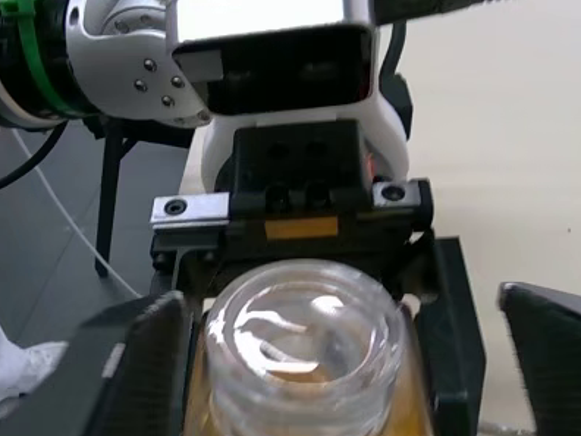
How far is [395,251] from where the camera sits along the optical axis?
0.148m

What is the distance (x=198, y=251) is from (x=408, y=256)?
0.053 meters

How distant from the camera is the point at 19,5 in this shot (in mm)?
251

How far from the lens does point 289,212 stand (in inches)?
5.62

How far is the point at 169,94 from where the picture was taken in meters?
0.250

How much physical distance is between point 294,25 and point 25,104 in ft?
0.679

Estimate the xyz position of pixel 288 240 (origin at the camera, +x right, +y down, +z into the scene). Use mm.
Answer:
(0, 6, 146)

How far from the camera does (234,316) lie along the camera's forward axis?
105 millimetres

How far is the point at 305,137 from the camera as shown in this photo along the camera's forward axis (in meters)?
0.155

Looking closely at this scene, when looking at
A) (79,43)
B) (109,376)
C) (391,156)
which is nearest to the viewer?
(109,376)

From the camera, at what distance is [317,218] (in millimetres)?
142

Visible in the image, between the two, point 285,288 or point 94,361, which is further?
point 285,288

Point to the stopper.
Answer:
(295, 358)

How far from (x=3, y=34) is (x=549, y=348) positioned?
0.836 feet

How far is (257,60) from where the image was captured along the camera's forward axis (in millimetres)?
117

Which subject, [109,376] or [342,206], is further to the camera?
[342,206]

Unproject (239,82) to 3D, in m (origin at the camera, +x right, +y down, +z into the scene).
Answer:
(-0.011, -0.029, 0.128)

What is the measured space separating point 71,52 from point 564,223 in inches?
10.42
